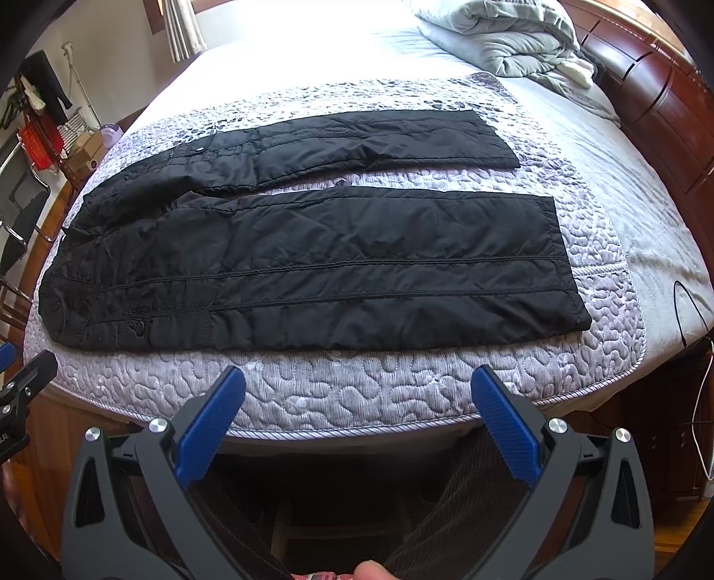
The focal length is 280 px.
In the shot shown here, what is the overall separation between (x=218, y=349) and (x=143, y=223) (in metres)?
0.246

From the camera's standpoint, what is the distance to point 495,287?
0.899 feet

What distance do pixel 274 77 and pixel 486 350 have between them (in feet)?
2.986

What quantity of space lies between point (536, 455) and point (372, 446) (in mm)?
236

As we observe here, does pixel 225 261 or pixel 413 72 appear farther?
pixel 413 72

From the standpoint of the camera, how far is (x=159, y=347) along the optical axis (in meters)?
0.252

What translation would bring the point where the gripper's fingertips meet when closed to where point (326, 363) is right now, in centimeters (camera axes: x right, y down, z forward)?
(-3.2, 3.1, 13.2)

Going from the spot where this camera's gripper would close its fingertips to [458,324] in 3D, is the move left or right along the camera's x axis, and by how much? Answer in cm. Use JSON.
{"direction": "right", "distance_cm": 9.9}

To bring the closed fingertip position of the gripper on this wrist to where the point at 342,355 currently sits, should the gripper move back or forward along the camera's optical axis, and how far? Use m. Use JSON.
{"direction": "forward", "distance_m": 0.135}

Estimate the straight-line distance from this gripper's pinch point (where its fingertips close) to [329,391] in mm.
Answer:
137

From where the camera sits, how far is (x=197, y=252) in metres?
0.291

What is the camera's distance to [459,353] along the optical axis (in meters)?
0.260

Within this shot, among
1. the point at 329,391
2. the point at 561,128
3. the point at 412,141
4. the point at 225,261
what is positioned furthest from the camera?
the point at 561,128

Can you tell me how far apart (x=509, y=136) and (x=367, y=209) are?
0.374 metres

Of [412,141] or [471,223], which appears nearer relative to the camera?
[471,223]

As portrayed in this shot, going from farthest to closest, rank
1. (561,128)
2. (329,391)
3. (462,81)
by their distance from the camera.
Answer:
(462,81), (561,128), (329,391)

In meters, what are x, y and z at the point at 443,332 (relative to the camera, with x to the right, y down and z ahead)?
(0.085, 0.038, 0.262)

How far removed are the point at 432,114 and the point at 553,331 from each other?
44.6cm

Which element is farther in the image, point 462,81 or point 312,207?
point 462,81

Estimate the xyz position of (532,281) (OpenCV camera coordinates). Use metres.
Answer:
(0.203, -0.015, 0.274)

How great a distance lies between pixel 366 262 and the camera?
0.291 metres

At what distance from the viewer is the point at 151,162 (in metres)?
0.419

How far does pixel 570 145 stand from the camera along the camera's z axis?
427mm

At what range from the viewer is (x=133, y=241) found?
296mm

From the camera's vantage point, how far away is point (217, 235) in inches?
11.98

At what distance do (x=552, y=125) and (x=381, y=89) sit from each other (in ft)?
1.472

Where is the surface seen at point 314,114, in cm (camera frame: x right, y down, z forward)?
(-9.0, -37.1, 47.6)
